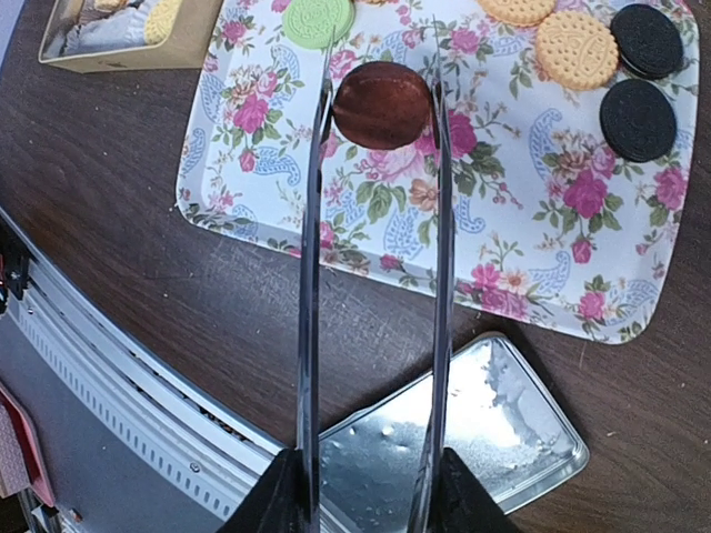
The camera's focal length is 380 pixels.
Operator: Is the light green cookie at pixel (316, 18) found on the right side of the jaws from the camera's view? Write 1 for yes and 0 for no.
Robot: 0
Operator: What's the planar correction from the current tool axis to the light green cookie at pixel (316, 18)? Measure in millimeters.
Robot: left: 29; up: 144
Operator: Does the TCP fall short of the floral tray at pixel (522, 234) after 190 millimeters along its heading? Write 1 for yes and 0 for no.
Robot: 0
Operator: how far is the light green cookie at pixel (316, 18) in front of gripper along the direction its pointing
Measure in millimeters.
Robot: 171
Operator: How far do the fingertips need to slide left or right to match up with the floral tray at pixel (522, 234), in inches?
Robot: right: 3.3
